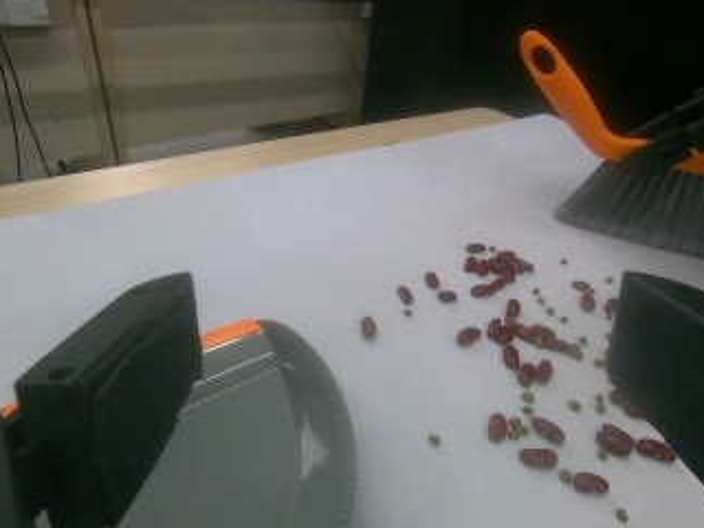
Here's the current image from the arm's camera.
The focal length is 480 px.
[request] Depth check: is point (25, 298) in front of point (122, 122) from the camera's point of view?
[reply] yes
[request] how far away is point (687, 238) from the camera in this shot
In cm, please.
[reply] around 38.5 cm
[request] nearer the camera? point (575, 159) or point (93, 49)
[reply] point (575, 159)
